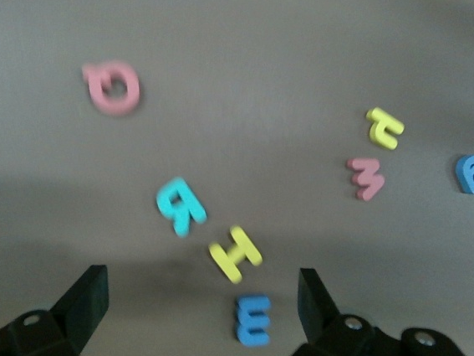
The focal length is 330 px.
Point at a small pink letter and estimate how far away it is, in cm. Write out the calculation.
Pixel: (99, 75)
Opposite edges: (108, 62), (116, 115)
Span in pixels = sqrt((116 - 108)**2 + (115 - 62)**2) = 54 px
Actual span ~ 3.7 cm
Depth = focal length * actual span / span in pixels = 330 * 3.7 / 54 = 22.6 cm
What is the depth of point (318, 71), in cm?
26.1
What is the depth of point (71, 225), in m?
0.223
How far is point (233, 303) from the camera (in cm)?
24.9
